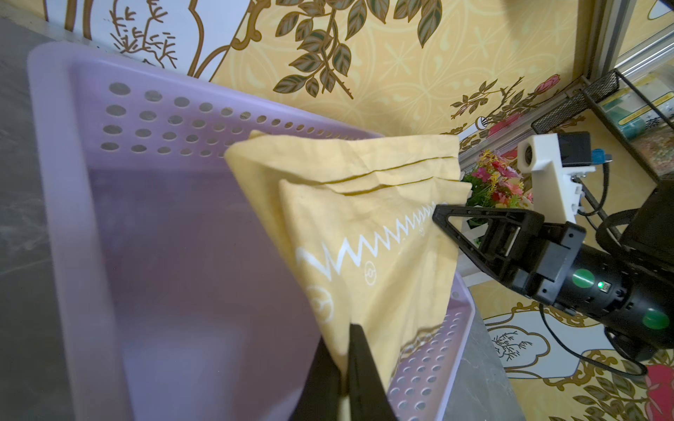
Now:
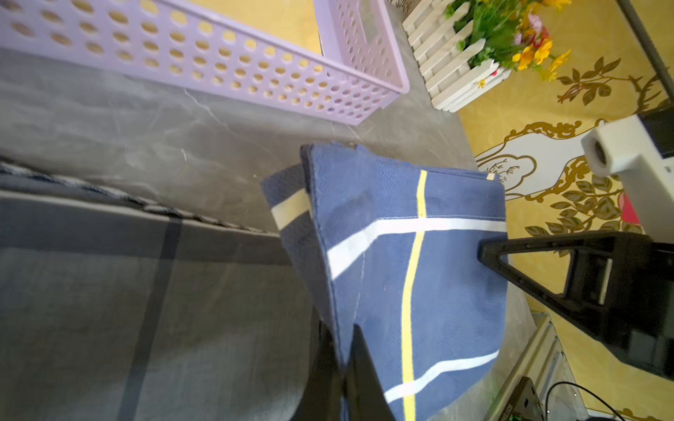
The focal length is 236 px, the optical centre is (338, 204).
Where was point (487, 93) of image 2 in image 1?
hidden
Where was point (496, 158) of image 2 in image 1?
[505, 327]
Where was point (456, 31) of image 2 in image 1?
[470, 225]
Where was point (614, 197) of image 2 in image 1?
[640, 405]
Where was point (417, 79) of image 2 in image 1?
hidden
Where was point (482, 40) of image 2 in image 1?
hidden
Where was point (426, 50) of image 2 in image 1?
hidden
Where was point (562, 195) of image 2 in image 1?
[584, 388]
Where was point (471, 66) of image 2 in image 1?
hidden
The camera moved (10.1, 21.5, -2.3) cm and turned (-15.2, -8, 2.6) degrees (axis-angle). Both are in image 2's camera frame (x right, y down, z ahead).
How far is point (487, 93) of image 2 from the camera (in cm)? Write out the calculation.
Same point in image 1: hidden, so can't triangulate
Depth ≈ 58.2 cm
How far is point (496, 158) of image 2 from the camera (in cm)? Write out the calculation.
Same point in image 1: (505, 327)
Lens distortion: small, but non-square pixels can throw off triangulation
Depth ≈ 58.1 cm
